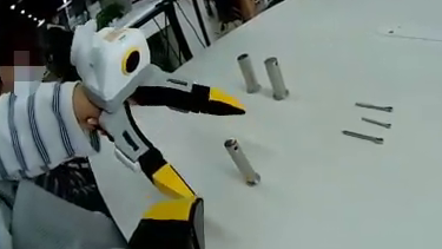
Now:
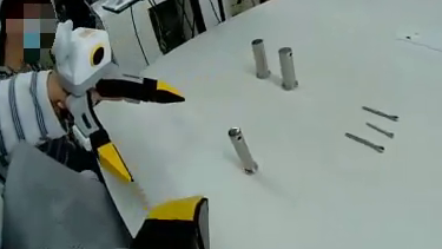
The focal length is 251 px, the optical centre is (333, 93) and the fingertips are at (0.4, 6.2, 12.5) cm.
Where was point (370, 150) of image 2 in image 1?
[369, 143]
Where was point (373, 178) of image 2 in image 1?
[372, 171]
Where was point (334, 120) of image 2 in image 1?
[329, 121]
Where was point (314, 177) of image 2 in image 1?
[315, 179]
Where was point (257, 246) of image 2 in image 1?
out of view
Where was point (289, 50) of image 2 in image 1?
[274, 59]
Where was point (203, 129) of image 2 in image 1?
[200, 146]
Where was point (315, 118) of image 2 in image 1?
[309, 122]
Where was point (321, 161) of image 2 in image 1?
[320, 162]
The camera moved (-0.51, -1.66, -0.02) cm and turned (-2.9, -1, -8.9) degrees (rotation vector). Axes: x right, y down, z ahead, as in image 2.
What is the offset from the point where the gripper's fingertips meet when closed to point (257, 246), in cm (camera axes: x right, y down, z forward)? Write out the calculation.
In image 1: out of view, so can't triangulate
Estimated depth ≈ 19.6 cm
Right of the camera ≈ -7.1 cm
Down from the camera ≈ 14.3 cm
Offset = (right, down, depth) - fingertips = (-7.1, 14.3, 19.6) - (0.4, 6.2, 12.5) = (-7.5, 8.1, 7.1) cm
Between the fingers? no
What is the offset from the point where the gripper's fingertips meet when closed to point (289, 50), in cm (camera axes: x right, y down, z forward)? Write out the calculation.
In image 1: (274, 59)
Lens distortion: small
With the camera's turn undone = (274, 59) rotated by (2.9, 1, 8.9) degrees = (285, 38)
Disparity in y = 38 - 50 = -12 px
Pixels from centre = 38 - 93 = -55 px
Depth = (focal length · move down - pixels from centre · move ahead) / disparity = (251 · (-1.66) - (-55) · (-0.02)) / (-12) = (-416.66 - 1.1) / (-12) = -417.76 / (-12) = 34.8 cm
Right of the camera ≈ -6.2 cm
Down from the camera ≈ -6.2 cm
Offset = (right, down, depth) - fingertips = (-6.2, -6.2, 34.8) - (0.4, 6.2, 12.5) = (-6.6, -12.4, 22.3) cm
Between the fingers? no
